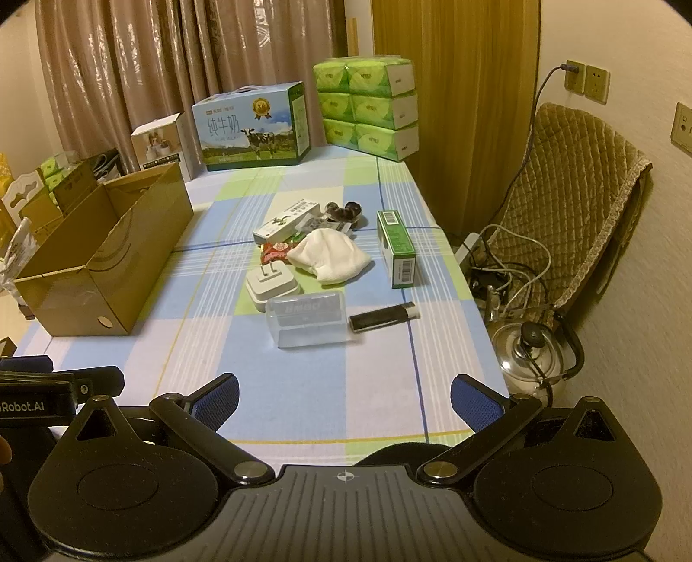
Input: In a right-to-left scan of the image, is the kettle at [527, 350] met after or before the midpoint?
Output: before
Input: If I push the kettle at [527, 350] from its left side, will it move toward the centre or away from the centre of the photo?
Output: away from the centre
